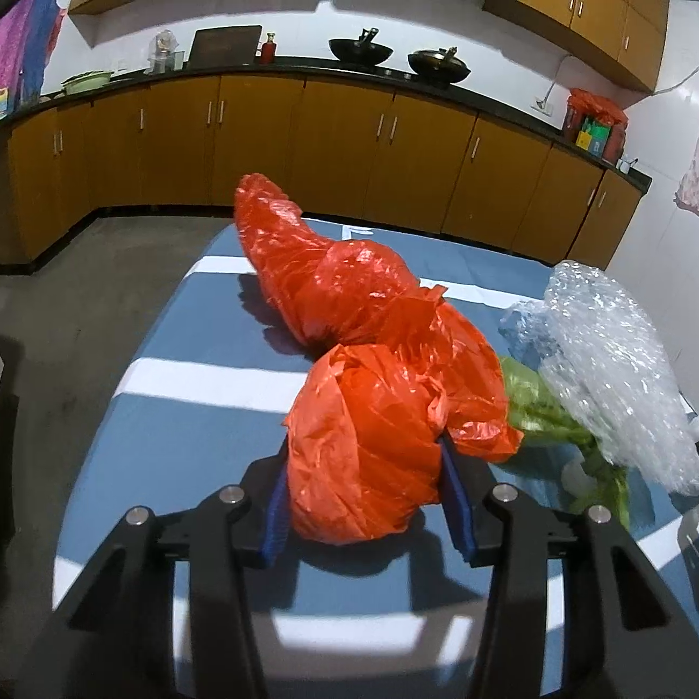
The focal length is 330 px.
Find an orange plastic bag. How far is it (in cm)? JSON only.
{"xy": [366, 421], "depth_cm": 9.2}
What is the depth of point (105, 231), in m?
1.205
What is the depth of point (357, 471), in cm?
8.8
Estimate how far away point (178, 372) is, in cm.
17.3
